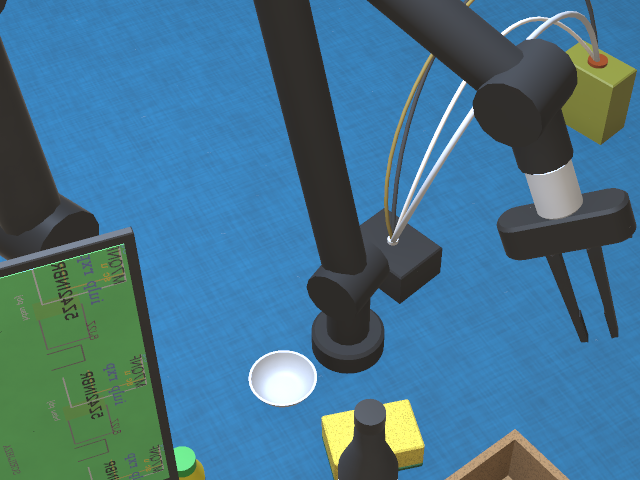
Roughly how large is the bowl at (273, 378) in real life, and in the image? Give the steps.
Actual size ~ 7.9 cm
Opposite edges: (249, 378), (316, 378)
Size in the image = 316 - 249 = 67 px
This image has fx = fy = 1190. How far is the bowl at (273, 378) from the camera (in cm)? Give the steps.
Distance = focal length * actual size / size in the image = 1190 * 7.9 / 67 = 140.3 cm
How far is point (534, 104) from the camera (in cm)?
101.0
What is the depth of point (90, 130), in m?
1.735
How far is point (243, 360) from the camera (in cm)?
144.7
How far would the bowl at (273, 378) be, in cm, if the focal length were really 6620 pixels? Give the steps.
Distance = focal length * actual size / size in the image = 6620 * 7.9 / 67 = 780.6 cm
